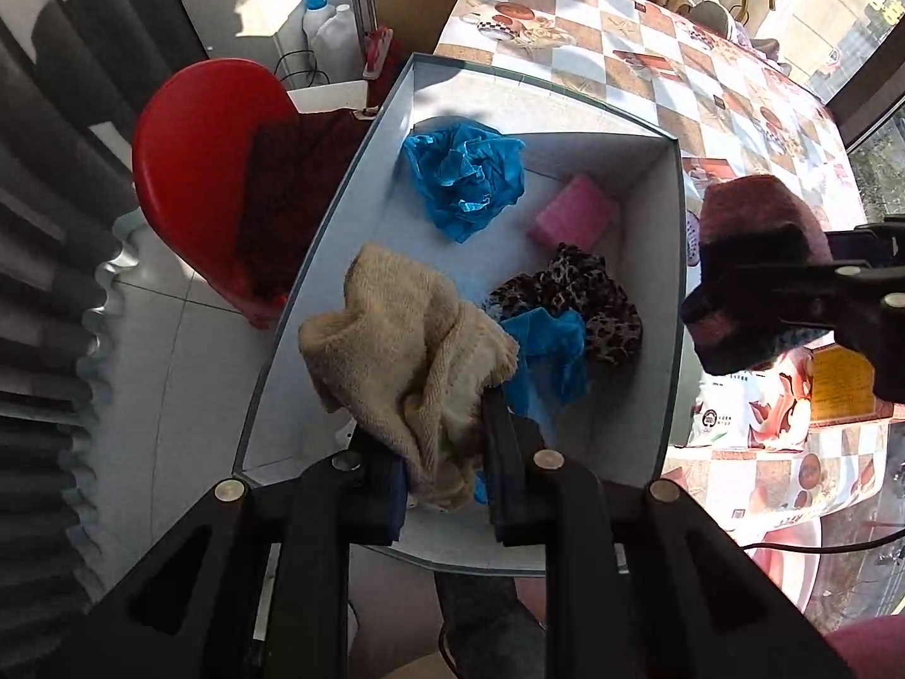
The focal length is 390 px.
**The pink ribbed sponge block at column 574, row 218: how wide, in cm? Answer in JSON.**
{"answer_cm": 5.0}

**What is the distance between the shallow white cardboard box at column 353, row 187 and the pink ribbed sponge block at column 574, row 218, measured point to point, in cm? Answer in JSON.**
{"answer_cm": 16.8}

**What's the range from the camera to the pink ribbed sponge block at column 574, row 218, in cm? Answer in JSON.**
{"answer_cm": 28.4}

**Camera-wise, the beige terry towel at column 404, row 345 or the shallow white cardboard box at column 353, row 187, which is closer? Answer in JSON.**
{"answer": "beige terry towel"}

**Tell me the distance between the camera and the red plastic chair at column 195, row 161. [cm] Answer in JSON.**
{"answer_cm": 43.1}

